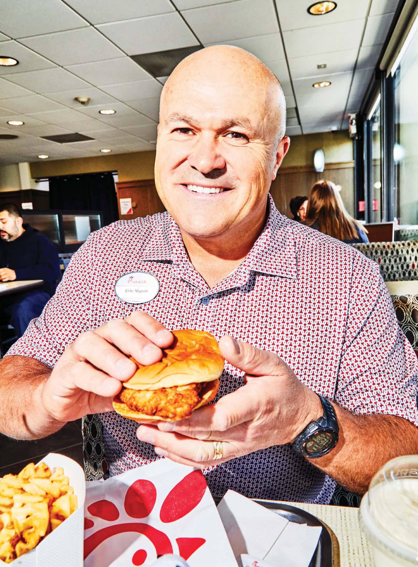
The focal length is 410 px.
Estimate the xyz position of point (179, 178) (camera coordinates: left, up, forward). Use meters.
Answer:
(0.08, 0.30, 1.17)

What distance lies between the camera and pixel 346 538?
2.30 ft

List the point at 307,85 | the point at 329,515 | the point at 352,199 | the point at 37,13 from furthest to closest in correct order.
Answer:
1. the point at 352,199
2. the point at 307,85
3. the point at 37,13
4. the point at 329,515

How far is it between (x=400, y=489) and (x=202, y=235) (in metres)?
0.80

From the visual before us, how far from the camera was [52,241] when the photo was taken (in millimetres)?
6535

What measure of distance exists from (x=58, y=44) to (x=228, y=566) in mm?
5020

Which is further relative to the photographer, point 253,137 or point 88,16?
point 88,16

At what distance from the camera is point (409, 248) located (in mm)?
2750

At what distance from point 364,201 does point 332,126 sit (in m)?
1.80

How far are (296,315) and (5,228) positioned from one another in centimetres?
486

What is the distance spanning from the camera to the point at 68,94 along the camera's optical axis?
5.93 metres

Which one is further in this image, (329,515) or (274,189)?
(274,189)

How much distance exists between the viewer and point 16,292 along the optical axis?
409 centimetres

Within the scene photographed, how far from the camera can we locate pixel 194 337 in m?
0.87

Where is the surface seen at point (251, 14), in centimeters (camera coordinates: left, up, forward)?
(-40, 256, 392)

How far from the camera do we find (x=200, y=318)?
1.12 metres

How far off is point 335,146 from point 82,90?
5.94m

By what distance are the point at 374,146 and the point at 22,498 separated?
8.00 metres

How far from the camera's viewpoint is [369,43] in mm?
4766

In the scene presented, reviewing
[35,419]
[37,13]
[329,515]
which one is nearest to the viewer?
[329,515]

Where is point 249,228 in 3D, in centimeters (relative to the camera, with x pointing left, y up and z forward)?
(-12, 16, 123)

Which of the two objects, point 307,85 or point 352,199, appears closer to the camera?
point 307,85

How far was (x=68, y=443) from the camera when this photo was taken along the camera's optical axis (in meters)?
3.06
